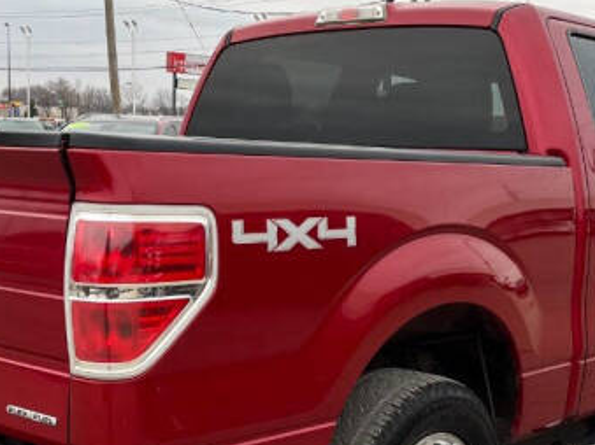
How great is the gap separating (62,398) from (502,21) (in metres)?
2.22

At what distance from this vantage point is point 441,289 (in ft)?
9.65

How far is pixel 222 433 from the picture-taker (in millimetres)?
2410

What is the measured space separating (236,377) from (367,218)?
0.59m

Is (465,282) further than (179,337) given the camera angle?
Yes

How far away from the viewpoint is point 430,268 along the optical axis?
2.89 m

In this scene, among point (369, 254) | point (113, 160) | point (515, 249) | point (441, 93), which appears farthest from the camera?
point (441, 93)

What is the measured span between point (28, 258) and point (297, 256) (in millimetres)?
637

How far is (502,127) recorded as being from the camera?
145 inches

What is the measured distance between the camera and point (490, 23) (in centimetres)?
376

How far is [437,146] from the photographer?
12.6 feet

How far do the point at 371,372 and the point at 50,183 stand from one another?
1158 mm

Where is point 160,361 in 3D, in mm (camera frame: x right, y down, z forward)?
(-300, 306, 2250)

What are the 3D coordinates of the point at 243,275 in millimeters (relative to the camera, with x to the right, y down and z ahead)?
(-126, 124, 2383)

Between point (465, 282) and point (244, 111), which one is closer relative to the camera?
point (465, 282)

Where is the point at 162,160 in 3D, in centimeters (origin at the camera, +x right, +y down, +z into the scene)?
(-29, -13, 225)

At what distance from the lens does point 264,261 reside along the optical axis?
7.97 ft

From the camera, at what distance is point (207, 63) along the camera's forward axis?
4648 millimetres

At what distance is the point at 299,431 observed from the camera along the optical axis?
2588 millimetres

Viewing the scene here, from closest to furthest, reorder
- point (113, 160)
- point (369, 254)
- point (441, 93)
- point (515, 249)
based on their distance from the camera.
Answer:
point (113, 160) → point (369, 254) → point (515, 249) → point (441, 93)

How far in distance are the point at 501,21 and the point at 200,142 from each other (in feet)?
5.80

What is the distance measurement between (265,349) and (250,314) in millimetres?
112

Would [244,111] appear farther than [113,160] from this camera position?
Yes
